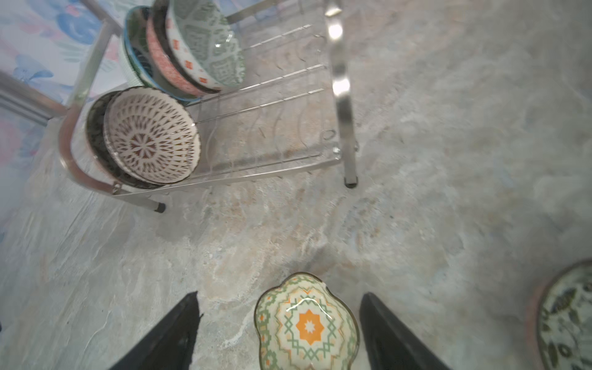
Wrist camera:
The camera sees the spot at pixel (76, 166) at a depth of 24.9 centimetres.
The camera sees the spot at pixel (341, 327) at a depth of 20.4 centimetres.
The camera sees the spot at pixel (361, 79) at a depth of 30.1 centimetres.
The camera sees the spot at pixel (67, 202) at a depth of 45.4 centimetres.
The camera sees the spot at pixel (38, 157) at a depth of 57.5 centimetres.
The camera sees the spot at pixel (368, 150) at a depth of 26.5 centimetres.
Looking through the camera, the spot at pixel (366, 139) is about 27.0 centimetres away.
